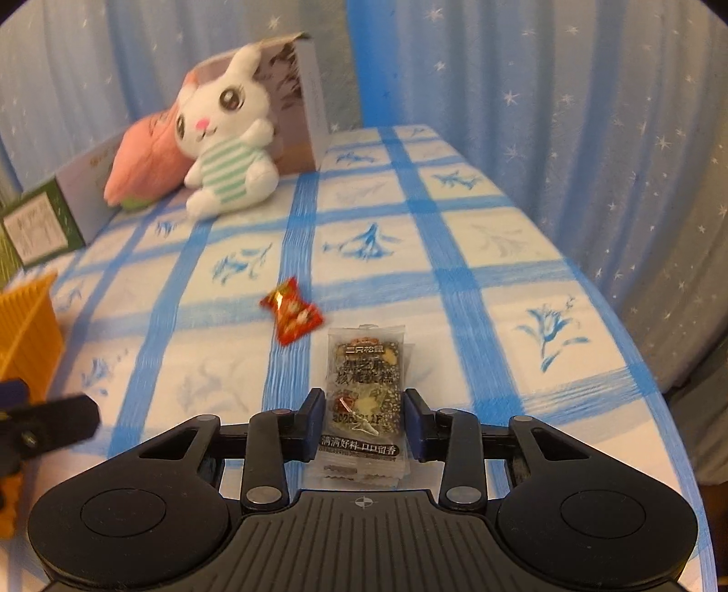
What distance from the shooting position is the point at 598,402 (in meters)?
0.162

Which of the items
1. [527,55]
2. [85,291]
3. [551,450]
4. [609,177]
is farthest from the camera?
[609,177]

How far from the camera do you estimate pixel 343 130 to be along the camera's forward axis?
56.8 centimetres

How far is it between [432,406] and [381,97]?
56.4cm

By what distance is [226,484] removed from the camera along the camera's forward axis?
144 mm

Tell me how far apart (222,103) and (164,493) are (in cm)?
35.6

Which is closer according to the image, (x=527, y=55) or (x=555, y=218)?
(x=527, y=55)

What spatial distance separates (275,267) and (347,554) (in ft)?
0.837

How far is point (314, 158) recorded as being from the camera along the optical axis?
1.353 ft

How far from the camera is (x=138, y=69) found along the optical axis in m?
0.523

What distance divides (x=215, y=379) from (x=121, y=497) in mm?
169

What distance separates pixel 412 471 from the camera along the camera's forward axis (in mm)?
139

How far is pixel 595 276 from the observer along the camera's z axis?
2.342 feet

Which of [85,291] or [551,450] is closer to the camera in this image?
[551,450]

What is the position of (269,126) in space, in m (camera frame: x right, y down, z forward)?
(-0.098, -0.178, 0.316)

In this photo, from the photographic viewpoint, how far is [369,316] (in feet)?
0.753

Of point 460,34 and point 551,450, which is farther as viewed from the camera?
point 460,34

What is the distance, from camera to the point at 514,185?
590 millimetres

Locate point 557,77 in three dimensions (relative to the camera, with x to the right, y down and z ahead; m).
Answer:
(0.319, -0.369, 0.414)

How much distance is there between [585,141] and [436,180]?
14.32 inches

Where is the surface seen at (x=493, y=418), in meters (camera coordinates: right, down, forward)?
(0.071, 0.066, 0.168)

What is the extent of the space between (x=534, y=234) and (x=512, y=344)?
13.1 cm

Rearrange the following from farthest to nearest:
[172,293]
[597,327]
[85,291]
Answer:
1. [85,291]
2. [172,293]
3. [597,327]
